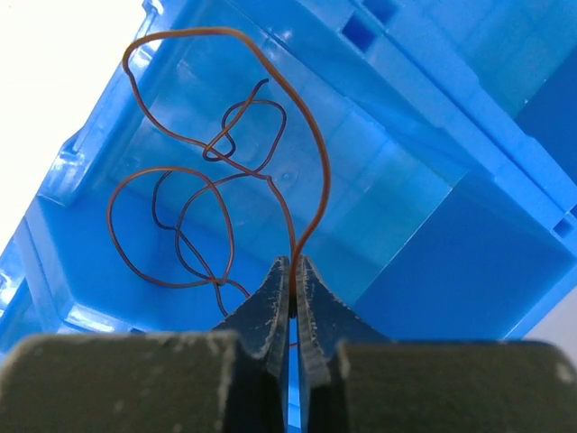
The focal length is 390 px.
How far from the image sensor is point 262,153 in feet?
0.818

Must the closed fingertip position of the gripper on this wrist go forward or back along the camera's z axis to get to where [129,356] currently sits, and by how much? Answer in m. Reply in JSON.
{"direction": "back", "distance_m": 0.118}

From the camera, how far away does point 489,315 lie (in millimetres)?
216

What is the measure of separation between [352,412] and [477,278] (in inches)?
9.17

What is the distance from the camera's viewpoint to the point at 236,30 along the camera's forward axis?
0.712 ft

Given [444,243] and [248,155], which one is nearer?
[248,155]

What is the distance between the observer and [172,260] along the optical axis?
0.214 metres

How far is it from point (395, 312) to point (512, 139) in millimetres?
155

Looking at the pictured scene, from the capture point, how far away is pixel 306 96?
24.0 centimetres

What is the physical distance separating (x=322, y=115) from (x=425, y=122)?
10.4cm

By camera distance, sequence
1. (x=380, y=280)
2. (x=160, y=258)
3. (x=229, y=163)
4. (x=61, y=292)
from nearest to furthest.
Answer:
(x=61, y=292)
(x=160, y=258)
(x=229, y=163)
(x=380, y=280)

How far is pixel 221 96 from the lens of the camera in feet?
0.757

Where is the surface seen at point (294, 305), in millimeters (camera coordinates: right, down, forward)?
(1, 24, 105)

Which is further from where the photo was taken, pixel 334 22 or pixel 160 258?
pixel 160 258

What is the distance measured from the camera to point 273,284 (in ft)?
0.365

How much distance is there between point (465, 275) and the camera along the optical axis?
241mm

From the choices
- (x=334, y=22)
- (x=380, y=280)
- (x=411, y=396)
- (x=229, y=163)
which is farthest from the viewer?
(x=380, y=280)

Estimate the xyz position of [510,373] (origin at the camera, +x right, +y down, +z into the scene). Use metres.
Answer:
(0.018, 0.012, 0.030)

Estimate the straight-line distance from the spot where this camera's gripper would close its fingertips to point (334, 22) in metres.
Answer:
0.086

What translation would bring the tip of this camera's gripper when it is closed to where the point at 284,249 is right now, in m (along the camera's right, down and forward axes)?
(-0.004, 0.005, 0.127)

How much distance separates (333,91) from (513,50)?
0.128 m

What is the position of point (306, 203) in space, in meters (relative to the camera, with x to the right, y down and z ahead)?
(0.012, -0.009, 0.268)

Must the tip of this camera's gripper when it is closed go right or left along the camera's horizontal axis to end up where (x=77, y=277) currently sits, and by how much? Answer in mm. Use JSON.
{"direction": "left", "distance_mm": 85}

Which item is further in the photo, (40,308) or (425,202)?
(425,202)

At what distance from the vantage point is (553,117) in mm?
247

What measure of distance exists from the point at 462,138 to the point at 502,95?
0.496 feet

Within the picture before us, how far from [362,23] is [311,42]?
0.045m
